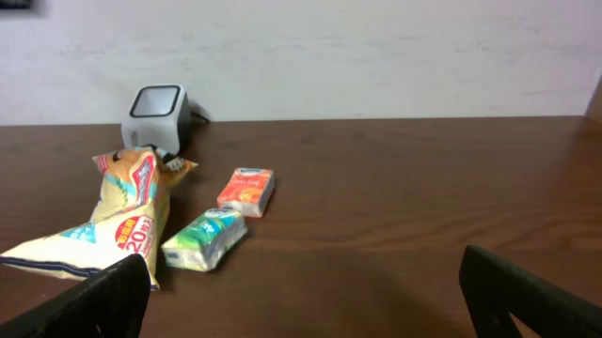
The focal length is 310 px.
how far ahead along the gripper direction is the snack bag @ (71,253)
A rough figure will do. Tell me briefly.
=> About 131 mm, forward only.
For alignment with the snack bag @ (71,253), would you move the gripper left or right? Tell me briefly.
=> left
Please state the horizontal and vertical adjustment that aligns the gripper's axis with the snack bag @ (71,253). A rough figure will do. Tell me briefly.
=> Shift 194 mm left and 103 mm down.
